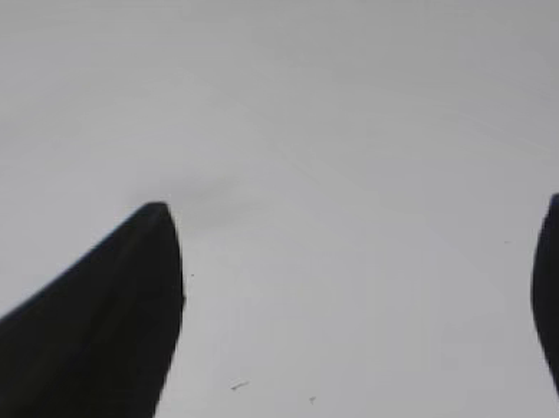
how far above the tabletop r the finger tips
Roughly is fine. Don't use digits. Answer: Twenty centimetres.
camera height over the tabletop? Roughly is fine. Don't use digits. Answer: Thirty-one centimetres.
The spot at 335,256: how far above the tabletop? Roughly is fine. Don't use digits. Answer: Zero centimetres.
